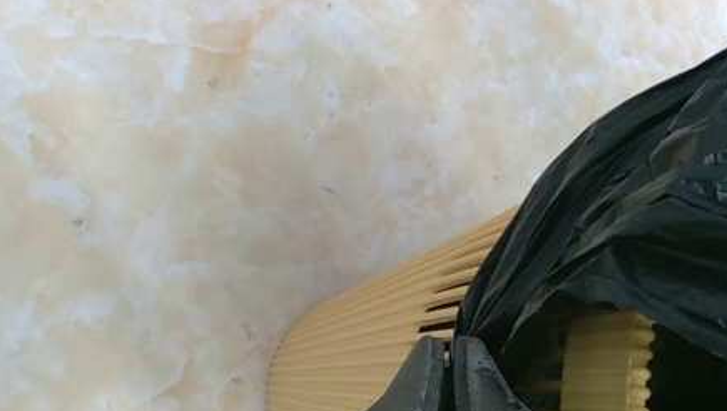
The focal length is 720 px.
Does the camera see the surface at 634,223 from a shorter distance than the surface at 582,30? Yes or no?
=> yes
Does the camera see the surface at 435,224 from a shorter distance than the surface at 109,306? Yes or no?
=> no
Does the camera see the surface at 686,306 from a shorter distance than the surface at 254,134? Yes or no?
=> yes
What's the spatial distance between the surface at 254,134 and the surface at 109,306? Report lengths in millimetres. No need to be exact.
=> 117
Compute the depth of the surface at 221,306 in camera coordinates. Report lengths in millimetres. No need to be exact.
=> 382
